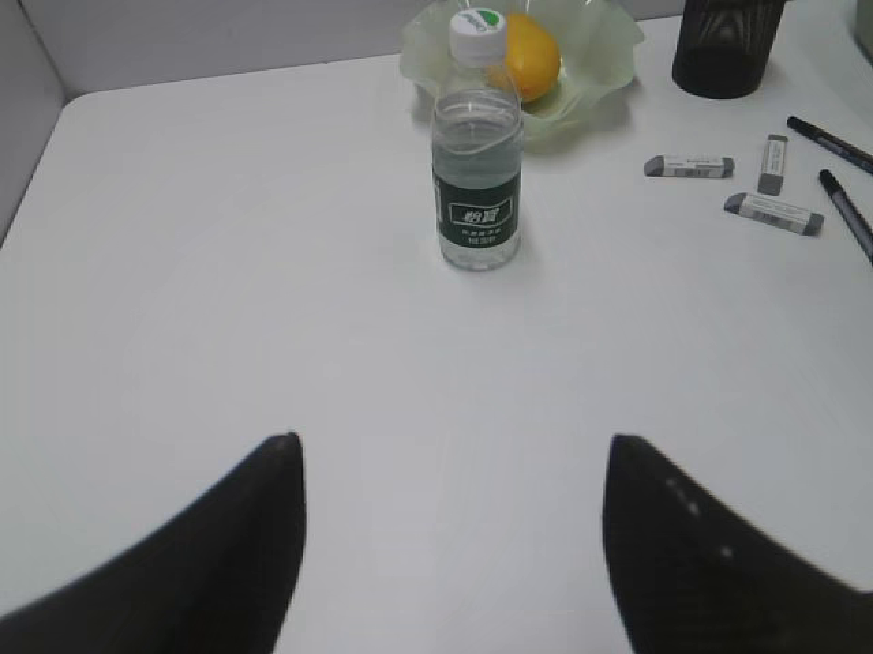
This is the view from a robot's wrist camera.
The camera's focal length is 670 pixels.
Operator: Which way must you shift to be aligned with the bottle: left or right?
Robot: right
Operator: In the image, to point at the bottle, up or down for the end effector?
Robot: up
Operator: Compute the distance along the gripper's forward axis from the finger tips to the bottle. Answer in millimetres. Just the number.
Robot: 313
